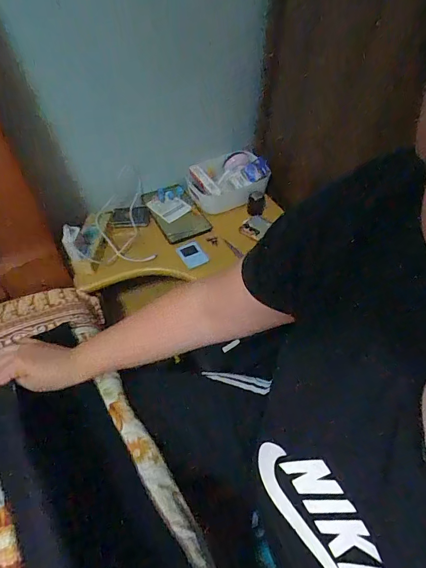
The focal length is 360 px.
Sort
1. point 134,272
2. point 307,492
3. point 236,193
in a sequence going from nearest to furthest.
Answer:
point 307,492 < point 134,272 < point 236,193

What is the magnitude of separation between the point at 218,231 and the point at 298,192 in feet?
0.772

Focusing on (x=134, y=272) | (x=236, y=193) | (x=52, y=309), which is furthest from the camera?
(x=236, y=193)

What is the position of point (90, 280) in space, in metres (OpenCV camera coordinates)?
(-0.269, -0.008, 0.799)

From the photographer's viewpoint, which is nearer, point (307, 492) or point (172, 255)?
point (307, 492)

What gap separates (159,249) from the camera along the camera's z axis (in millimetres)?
868

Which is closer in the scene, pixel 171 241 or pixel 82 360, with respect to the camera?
pixel 82 360

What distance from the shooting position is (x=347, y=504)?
0.254 m

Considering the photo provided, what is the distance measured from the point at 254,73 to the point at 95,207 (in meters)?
0.520

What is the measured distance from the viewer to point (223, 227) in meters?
0.936

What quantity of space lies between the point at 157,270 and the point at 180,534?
0.512 metres

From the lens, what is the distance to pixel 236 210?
0.952m

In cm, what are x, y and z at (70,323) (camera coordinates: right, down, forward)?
(-27.3, 7.6, 69.7)

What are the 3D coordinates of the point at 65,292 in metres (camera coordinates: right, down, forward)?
(-0.309, 0.018, 0.763)

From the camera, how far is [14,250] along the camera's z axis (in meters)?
0.696

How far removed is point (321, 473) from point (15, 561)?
45.3 centimetres

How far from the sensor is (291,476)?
0.924 ft

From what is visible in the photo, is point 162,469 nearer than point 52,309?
Yes

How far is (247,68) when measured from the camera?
0.861 meters

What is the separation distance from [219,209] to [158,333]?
54.9 centimetres

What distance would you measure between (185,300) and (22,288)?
449mm

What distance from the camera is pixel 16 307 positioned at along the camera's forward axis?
28.30 inches

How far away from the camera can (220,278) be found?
1.438ft
